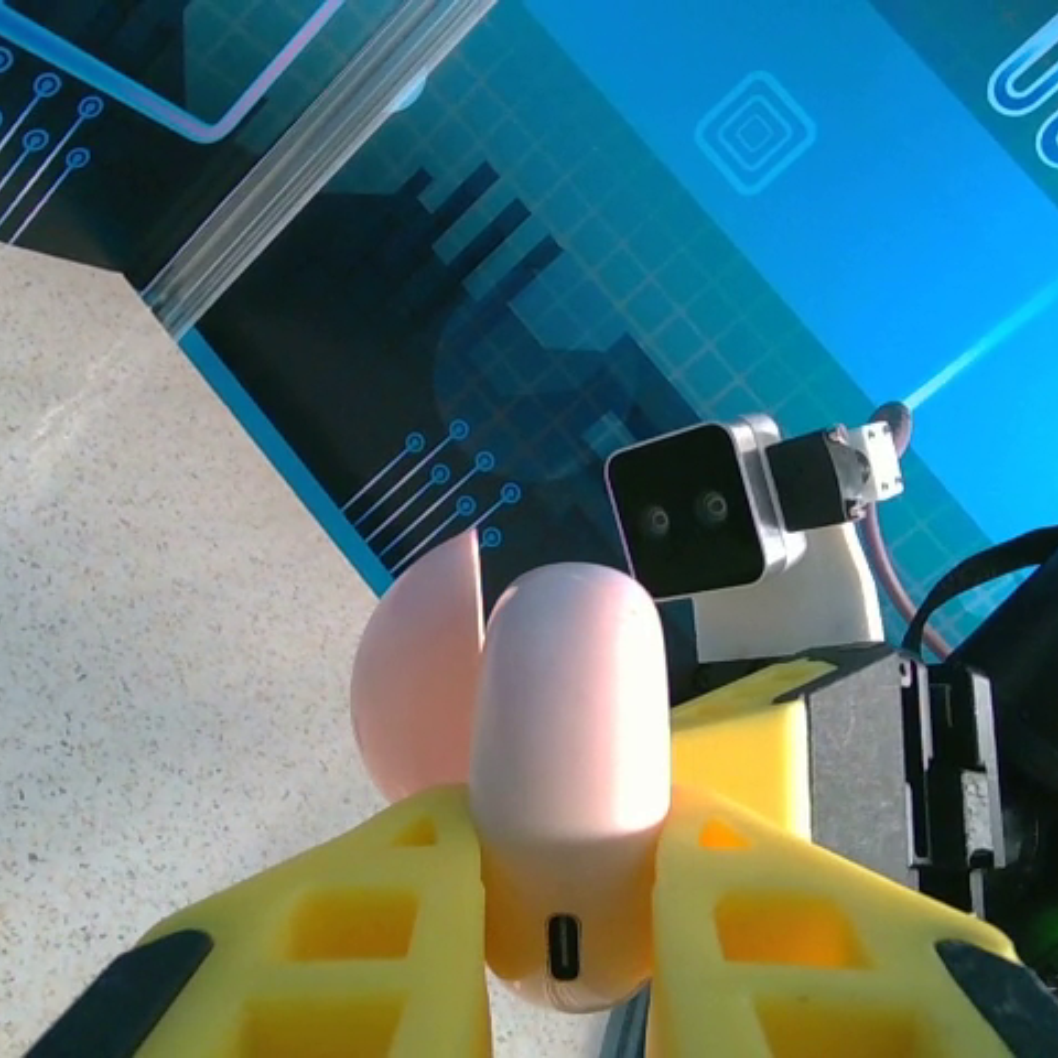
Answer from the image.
Prompt: I'm wondering whether the pink case located at (563, 726) is less wide than 30 mm. Answer yes or no.
Response: yes

Prompt: What is the longest measurement of the pink case located at (563, 726)?
Response: 43 mm

Prompt: In this picture, how far from the camera is the pink case located at (563, 726)?
Response: 80 mm

